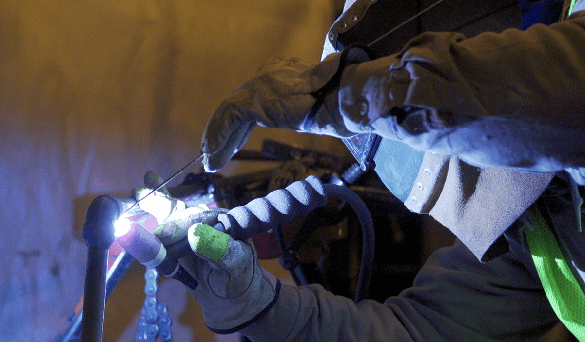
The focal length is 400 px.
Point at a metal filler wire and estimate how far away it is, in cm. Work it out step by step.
Pixel: (166, 181)
Endpoints: (122, 213), (203, 154)
Apparent span = √((203 - 122)² + (213 - 154)²) = 100 px
Real span ≈ 12.0 cm
Distance = focal length × real span / apparent span = 400 × 12.0 / 100 = 48.0 cm
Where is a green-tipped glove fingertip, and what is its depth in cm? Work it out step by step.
Pixel: (208, 242)
Endpoints: (188, 230), (225, 251)
Apparent span = √((225 - 188)² + (251 - 230)²) = 43 px
Real span ≈ 4.8 cm
Distance = focal length × real span / apparent span = 400 × 4.8 / 43 = 44.7 cm
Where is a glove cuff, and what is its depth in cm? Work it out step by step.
Pixel: (253, 318)
Endpoints: (216, 333), (280, 293)
Apparent span = √((280 - 216)² + (333 - 293)²) = 75 px
Real span ≈ 9.9 cm
Distance = focal length × real span / apparent span = 400 × 9.9 / 75 = 52.8 cm
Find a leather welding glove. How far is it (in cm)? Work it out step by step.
Pixel: (278, 104)
Endpoints: (201, 143), (369, 57)
Apparent span = √((369 - 201)² + (143 - 57)²) = 189 px
Real span ≈ 20.5 cm
Distance = focal length × real span / apparent span = 400 × 20.5 / 189 = 43.4 cm
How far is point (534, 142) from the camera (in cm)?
33.4
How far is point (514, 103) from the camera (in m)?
0.33
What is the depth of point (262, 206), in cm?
48.8
